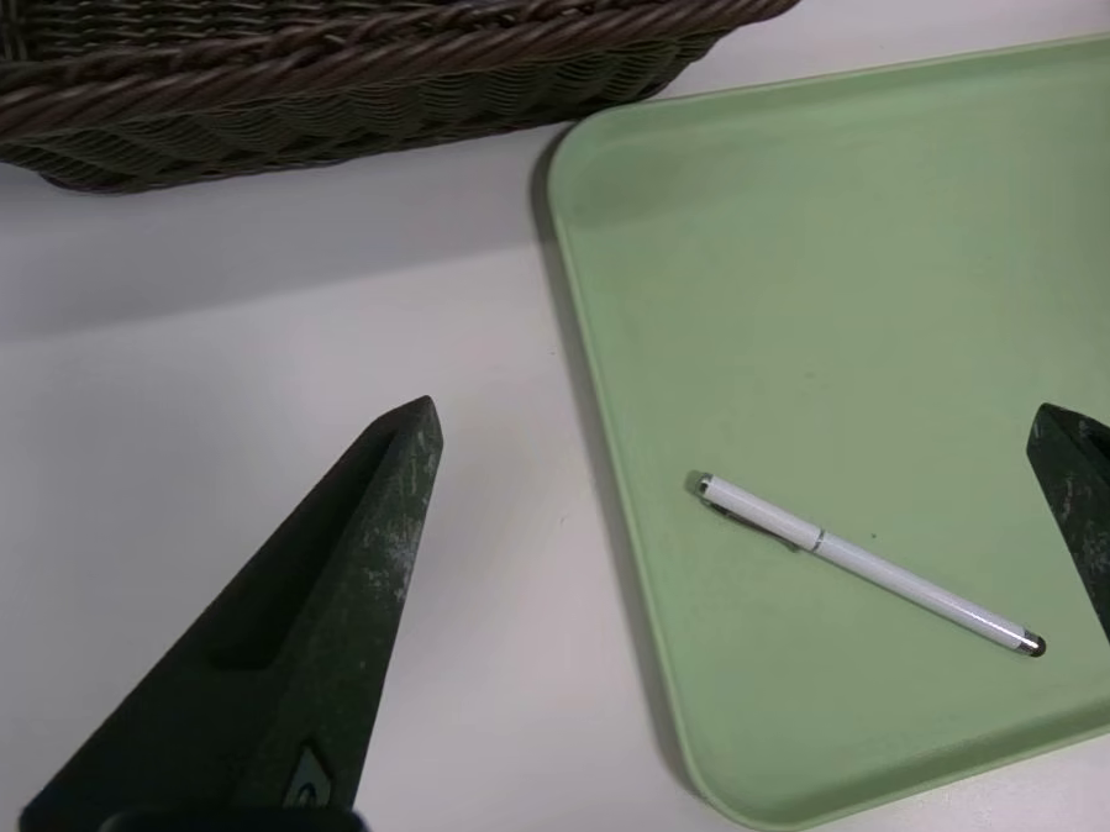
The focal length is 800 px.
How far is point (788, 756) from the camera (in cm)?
27.3
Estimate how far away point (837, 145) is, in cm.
32.3
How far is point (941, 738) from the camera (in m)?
0.28
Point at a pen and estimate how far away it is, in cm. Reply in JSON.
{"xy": [867, 564], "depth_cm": 28.3}
